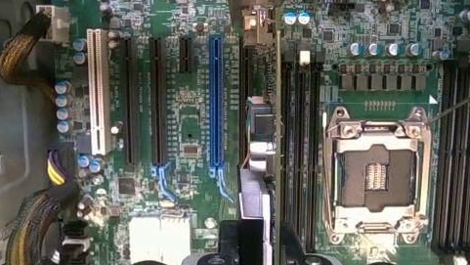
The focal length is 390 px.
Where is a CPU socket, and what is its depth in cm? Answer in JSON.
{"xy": [377, 159], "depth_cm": 27.5}
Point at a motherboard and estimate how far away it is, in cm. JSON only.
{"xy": [164, 85], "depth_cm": 27.0}
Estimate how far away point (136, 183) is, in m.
0.281
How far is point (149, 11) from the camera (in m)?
0.266
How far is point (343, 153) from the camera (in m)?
0.275
